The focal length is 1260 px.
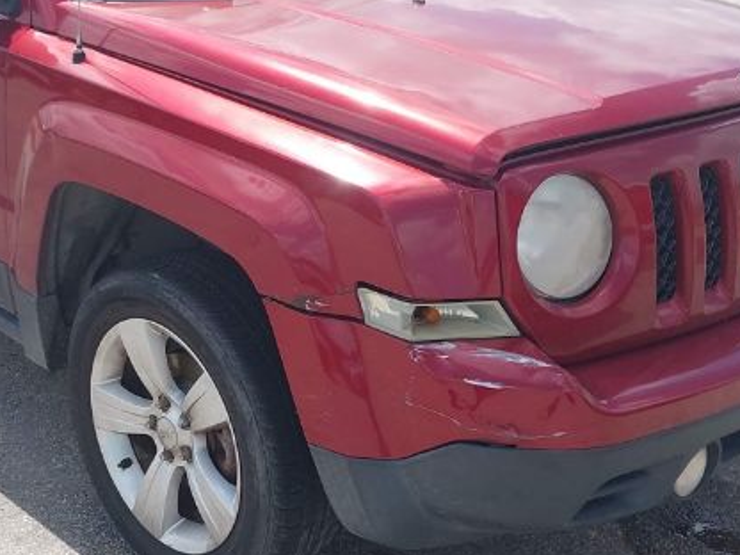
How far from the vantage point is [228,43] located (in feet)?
9.24

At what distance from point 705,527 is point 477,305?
1.42m

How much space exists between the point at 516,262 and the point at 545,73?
1.63 feet

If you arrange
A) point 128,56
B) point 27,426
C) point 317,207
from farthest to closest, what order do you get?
point 27,426 → point 128,56 → point 317,207

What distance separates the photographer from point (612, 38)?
9.92 feet

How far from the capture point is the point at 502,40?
2.93 meters

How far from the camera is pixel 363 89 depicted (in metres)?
2.57

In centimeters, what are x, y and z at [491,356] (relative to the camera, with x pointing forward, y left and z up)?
(241, -22, -15)

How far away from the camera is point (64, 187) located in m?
3.08

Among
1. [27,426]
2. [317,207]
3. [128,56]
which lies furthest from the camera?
[27,426]

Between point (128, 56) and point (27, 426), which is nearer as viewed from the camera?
point (128, 56)

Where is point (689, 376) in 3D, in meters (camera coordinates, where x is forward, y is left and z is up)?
(2.60, -0.63, -0.19)

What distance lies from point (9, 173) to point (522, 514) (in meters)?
1.62

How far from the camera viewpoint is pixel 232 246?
2.61 meters

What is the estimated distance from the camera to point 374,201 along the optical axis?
2.38 meters

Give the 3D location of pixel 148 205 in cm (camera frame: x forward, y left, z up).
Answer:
(279, 49, 16)

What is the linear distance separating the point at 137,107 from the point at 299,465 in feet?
2.89

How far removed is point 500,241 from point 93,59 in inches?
46.0

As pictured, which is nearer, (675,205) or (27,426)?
(675,205)

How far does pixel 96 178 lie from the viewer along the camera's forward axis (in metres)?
2.92

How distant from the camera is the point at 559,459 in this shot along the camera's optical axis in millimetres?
2454

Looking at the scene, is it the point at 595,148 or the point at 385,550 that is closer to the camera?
the point at 595,148

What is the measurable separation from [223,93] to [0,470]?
1.51 meters
